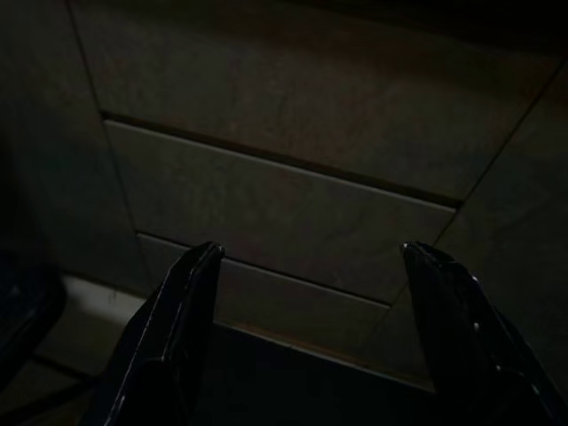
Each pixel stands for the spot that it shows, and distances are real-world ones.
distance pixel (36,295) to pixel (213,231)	0.262 m
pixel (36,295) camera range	0.505 m
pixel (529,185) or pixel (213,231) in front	pixel (529,185)
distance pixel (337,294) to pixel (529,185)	0.323 m
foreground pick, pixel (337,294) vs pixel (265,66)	pixel (265,66)
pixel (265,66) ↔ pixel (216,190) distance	0.200 m
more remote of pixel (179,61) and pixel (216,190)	pixel (216,190)
